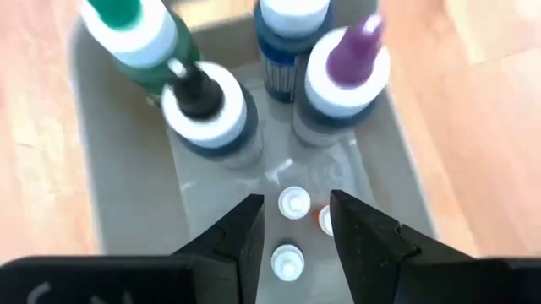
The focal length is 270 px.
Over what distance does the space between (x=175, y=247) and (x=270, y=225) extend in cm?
6.0

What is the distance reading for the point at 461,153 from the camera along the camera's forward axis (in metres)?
0.186

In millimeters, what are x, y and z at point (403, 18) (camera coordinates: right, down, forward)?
(98, -100, 201)

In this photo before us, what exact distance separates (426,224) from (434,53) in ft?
0.434

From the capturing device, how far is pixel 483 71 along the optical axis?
19.3cm

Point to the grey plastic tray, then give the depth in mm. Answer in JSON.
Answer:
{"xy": [118, 203], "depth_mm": 121}

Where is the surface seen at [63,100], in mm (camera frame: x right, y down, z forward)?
(-152, -39, 198)

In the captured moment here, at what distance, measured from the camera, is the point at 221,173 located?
7.33 inches

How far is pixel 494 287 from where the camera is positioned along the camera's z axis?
0.122ft

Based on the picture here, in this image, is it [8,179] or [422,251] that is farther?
[8,179]

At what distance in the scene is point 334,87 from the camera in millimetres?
91

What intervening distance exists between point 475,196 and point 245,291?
182 mm

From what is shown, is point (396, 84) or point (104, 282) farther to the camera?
point (396, 84)

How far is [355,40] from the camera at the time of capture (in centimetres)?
7.6

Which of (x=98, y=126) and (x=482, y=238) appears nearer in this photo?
(x=98, y=126)

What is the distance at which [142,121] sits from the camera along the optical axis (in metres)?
0.161

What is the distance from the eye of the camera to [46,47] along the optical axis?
0.205m

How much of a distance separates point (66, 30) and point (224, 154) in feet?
0.624
